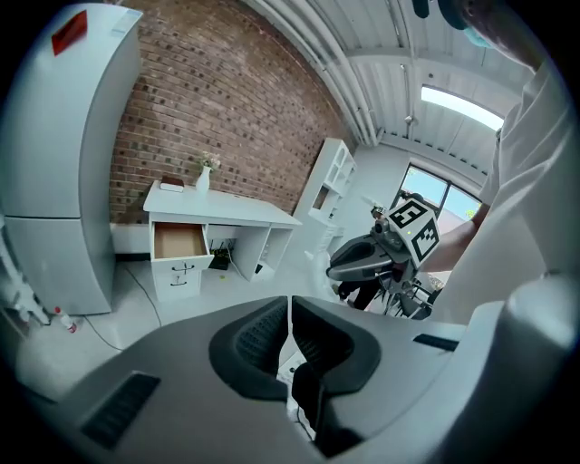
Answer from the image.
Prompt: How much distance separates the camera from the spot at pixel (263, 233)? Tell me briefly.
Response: About 4.6 feet.

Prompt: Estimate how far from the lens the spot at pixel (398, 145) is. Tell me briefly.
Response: The depth is 8.2 feet.

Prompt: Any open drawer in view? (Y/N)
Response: Y

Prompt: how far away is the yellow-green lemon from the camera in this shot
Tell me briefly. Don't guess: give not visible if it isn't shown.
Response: not visible

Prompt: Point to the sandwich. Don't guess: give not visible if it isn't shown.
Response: not visible

